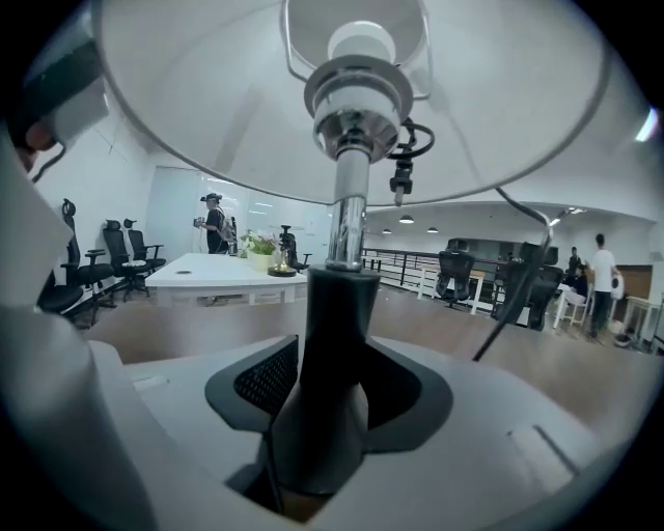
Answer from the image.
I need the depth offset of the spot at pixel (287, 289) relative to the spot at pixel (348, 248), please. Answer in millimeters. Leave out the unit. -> 604
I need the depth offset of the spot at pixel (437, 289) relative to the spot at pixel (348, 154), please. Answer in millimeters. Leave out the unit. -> 1930
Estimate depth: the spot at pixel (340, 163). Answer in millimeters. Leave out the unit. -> 79
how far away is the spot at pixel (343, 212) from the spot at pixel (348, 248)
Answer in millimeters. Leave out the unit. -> 18
